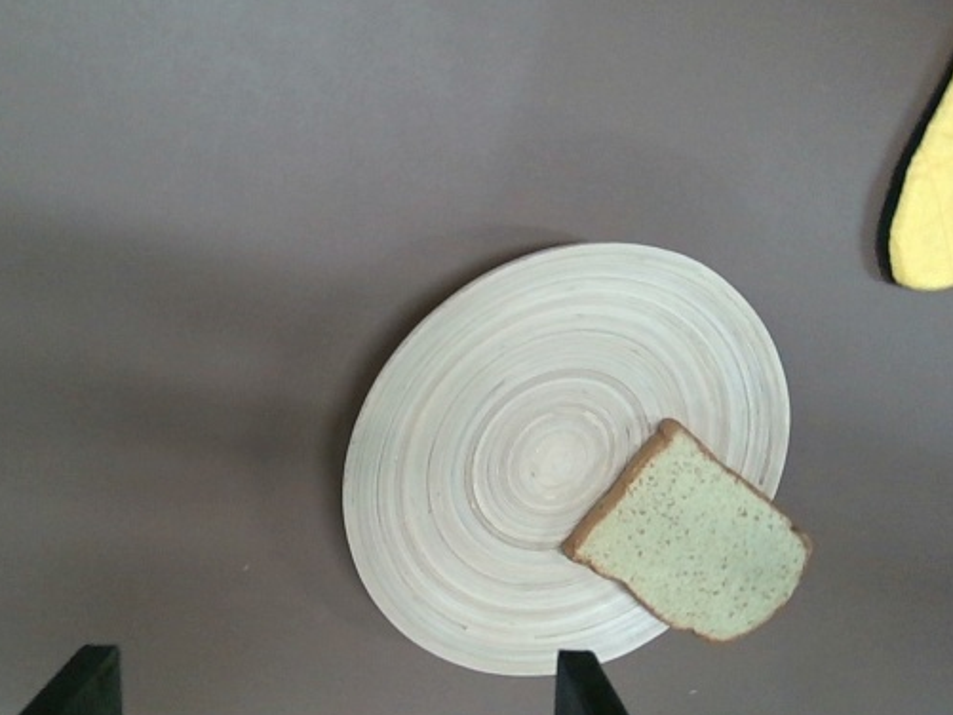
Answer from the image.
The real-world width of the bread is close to 14.2 cm.
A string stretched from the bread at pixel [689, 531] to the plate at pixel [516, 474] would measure 12.1 cm.
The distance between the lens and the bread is 48.8 cm.
